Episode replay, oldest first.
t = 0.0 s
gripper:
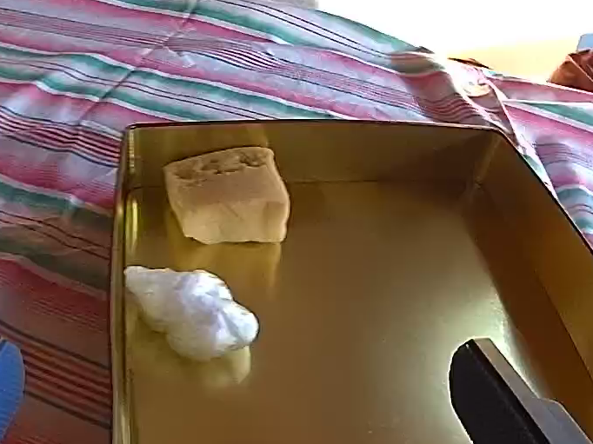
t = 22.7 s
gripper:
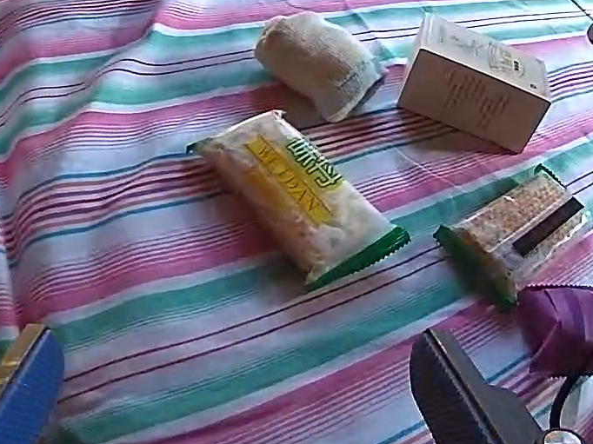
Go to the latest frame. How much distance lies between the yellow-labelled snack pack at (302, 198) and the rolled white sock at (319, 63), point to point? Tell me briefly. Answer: Estimated: 97 millimeters.
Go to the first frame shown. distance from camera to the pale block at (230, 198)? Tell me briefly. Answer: Maybe 310 millimeters.
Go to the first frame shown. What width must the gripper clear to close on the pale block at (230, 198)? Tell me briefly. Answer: 72 millimeters or so.
